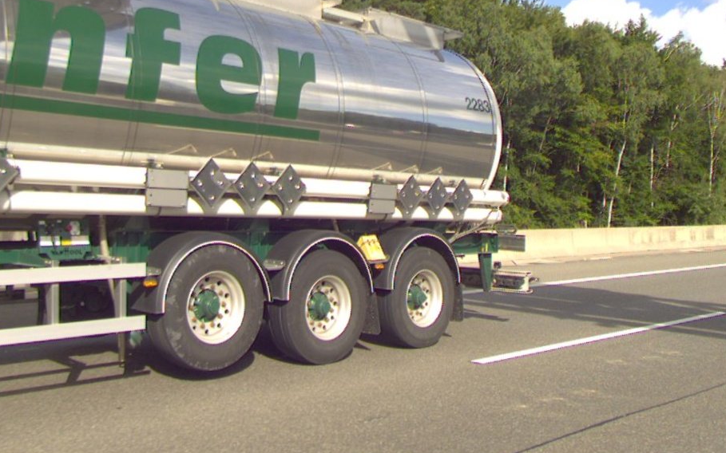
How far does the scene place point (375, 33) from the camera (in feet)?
27.2

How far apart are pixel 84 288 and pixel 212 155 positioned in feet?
7.24

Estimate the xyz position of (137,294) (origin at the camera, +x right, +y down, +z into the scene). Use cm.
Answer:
(-235, 69, 810)

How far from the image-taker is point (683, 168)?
8190 centimetres

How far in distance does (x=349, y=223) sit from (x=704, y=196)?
76.4 metres

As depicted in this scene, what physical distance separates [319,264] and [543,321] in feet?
13.9

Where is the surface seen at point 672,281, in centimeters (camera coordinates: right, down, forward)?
(607, 103, 1639)

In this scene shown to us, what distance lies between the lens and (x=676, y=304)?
40.5 ft

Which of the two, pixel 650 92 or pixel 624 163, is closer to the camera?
pixel 650 92

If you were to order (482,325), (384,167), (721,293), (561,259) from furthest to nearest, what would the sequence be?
(561,259) > (721,293) > (482,325) > (384,167)

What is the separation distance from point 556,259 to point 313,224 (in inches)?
587

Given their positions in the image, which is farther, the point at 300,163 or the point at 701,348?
the point at 701,348

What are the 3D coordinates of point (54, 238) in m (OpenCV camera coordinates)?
(-3.01, 0.11, 7.48)

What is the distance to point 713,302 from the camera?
509 inches

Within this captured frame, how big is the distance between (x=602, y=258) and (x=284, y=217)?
16.7 meters

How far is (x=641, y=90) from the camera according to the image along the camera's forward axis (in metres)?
67.4

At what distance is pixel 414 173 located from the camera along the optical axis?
8.66 meters

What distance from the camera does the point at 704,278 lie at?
676 inches

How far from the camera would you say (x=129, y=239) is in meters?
6.48

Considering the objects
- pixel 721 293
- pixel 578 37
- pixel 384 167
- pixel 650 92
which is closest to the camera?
pixel 384 167

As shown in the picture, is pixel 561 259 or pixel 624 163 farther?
pixel 624 163

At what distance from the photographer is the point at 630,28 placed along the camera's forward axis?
7606cm

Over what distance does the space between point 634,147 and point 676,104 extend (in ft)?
17.3
